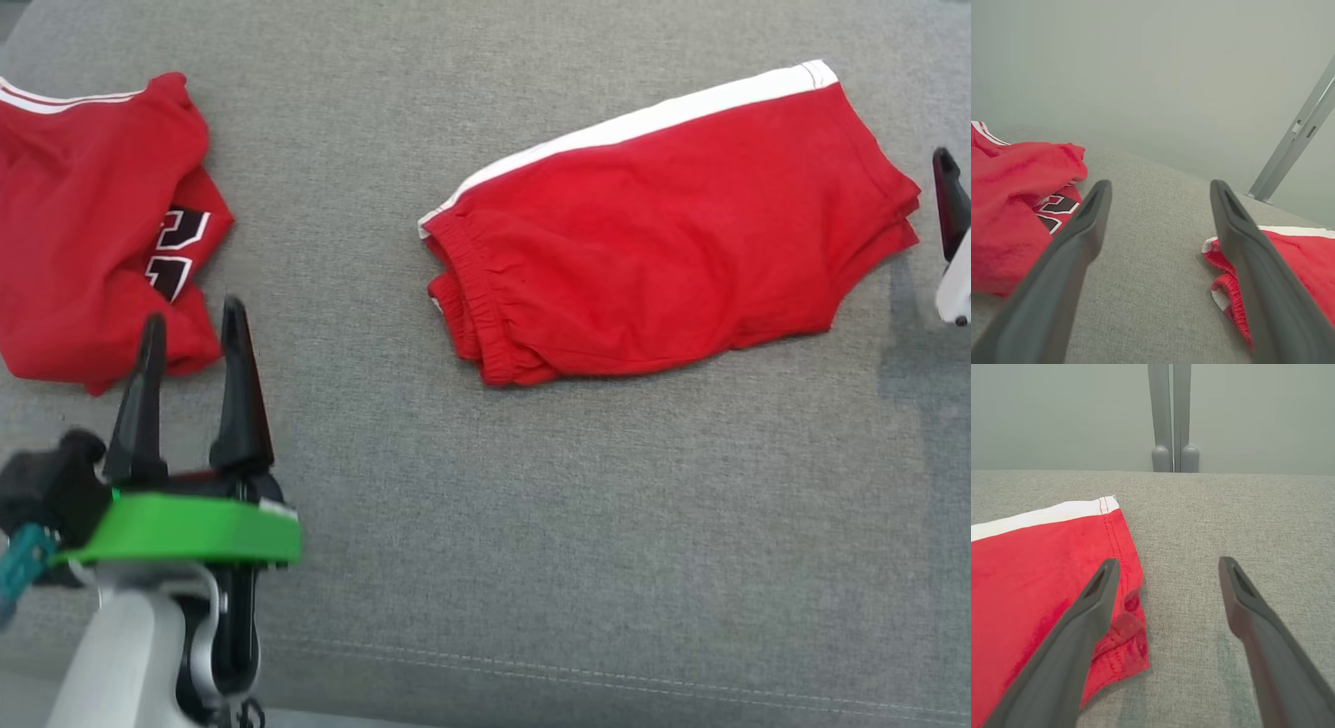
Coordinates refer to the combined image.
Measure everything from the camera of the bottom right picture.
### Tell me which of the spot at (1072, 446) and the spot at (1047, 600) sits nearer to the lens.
spot at (1047, 600)

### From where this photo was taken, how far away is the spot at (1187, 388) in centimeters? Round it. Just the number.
46

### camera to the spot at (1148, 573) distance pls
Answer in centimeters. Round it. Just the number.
19

